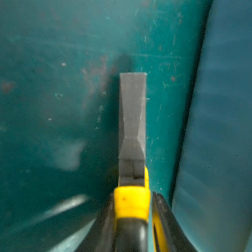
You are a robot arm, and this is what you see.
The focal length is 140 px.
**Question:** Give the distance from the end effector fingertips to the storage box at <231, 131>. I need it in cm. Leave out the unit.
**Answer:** 7.4

